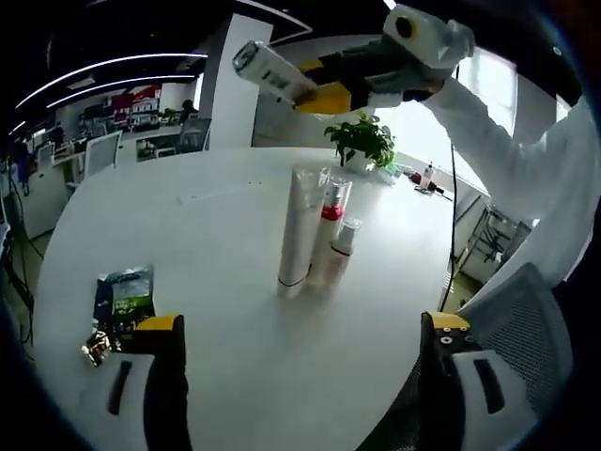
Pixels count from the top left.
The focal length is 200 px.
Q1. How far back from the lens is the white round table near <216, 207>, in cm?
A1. 45

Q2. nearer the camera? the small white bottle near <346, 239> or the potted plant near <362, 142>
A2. small white bottle

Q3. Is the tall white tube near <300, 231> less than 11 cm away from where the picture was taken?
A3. nope

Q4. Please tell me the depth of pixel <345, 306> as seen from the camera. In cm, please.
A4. 27

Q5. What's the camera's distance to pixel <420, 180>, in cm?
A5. 122

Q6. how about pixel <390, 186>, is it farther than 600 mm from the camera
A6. yep

